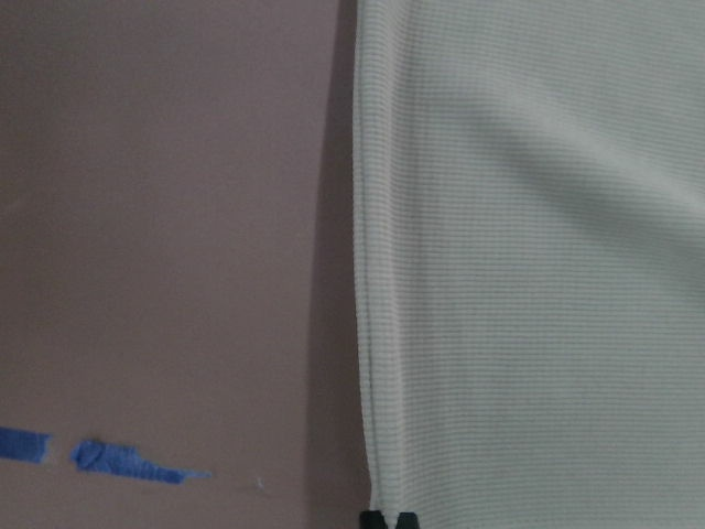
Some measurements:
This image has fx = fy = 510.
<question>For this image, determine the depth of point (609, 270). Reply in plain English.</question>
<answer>From the viewpoint of this photo, point (609, 270) is 18.9 cm away.</answer>
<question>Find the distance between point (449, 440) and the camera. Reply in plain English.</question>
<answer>Point (449, 440) lies at roughly 18.1 cm from the camera.</answer>
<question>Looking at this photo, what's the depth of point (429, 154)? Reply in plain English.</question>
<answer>Judging by eye, point (429, 154) is 18.5 cm from the camera.</answer>
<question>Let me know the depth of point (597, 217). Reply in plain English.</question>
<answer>In this image, the depth of point (597, 217) is roughly 18.8 cm.</answer>
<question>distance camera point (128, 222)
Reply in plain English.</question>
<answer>The z-distance from the camera to point (128, 222) is 17.3 cm.</answer>
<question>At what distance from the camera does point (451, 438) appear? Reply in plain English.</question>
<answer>Point (451, 438) is at a depth of 18.1 cm.</answer>
